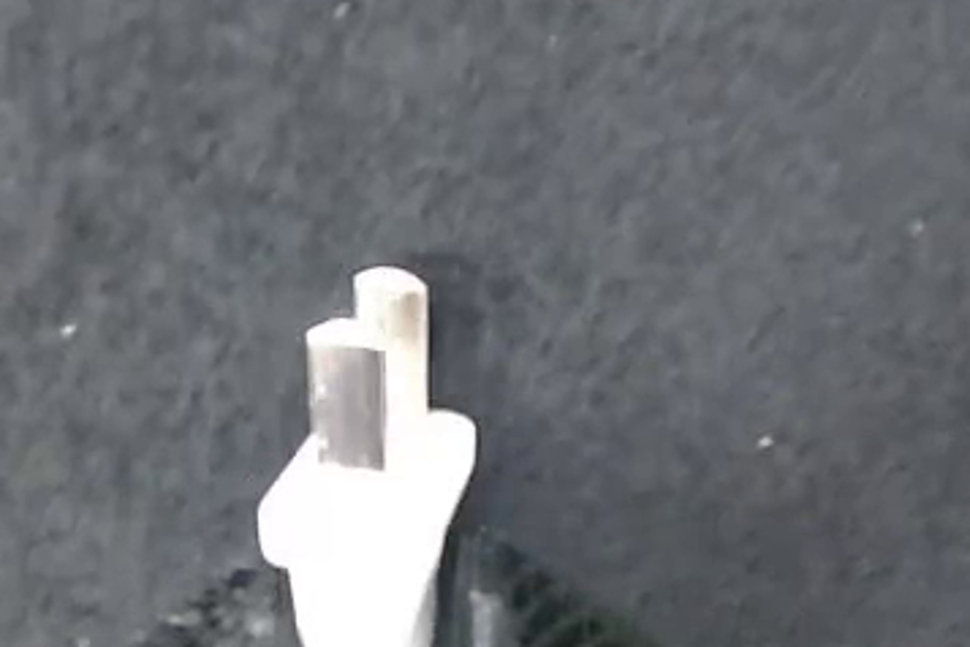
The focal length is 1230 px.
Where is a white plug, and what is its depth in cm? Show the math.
Pixel: (370, 466)
Endpoints: (260, 528), (435, 565)
Apparent size = √((435 − 260)² + (565 − 528)²) = 179 px
Physical size ≈ 1.6 cm
Distance = focal length × physical size ÷ apparent size = 1230 × 1.6 ÷ 179 = 11.0 cm
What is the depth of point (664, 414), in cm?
11.7
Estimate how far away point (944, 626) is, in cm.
12.6
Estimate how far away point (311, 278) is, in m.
0.111
